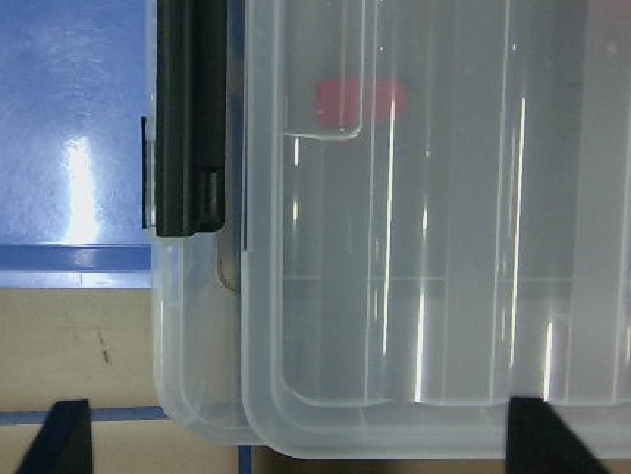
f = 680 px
<question>For the fingers to point straight at the latch bar at (188, 56), how much horizontal and vertical travel is needed?</question>
<answer>40mm left / 89mm up</answer>
<question>200mm forward along the gripper axis — would that still leave it short of the latch bar at (188, 56)? True or false?</question>
<answer>false</answer>
